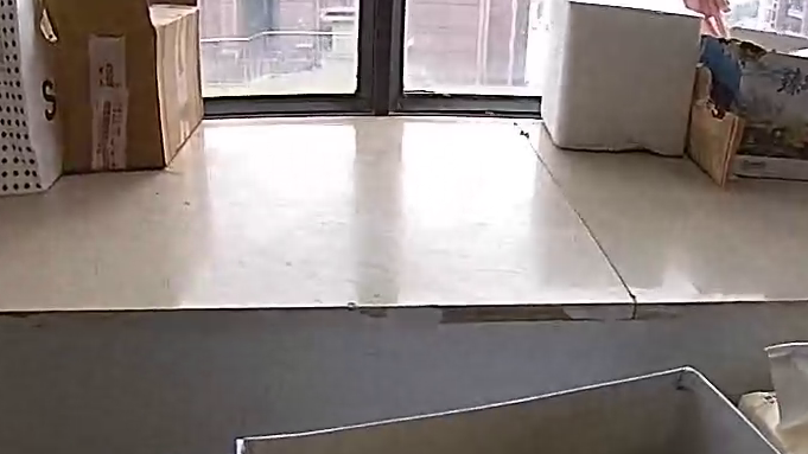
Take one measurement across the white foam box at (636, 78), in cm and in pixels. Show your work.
Actual span ≈ 17.9 cm
Edges: (544, 69), (693, 84)
Apparent span = √((693 - 544)² + (84 - 69)²) = 150 px
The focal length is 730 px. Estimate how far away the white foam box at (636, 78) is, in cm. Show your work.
Depth = focal length · actual span / apparent span = 730 · 17.9 / 150 = 87.1 cm
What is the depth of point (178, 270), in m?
0.516
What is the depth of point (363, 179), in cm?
71.8
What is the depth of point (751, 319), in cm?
54.4
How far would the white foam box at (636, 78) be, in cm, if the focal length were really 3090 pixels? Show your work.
Depth = focal length · actual span / apparent span = 3090 · 17.9 / 150 = 368.7 cm
